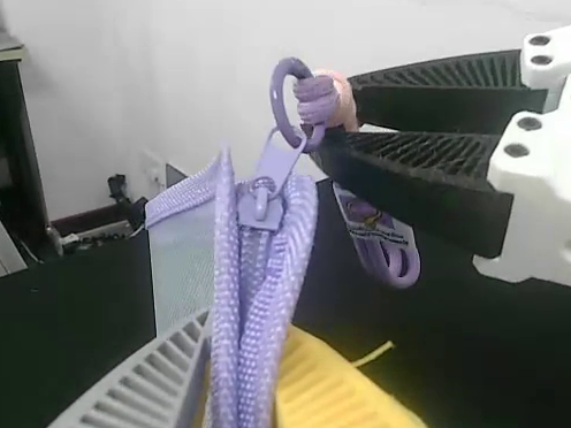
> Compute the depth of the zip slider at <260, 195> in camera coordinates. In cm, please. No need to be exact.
about 12 cm
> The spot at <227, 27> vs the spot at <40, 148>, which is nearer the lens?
the spot at <227, 27>
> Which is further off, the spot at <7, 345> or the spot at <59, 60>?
the spot at <59, 60>
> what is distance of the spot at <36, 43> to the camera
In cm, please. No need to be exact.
about 156 cm
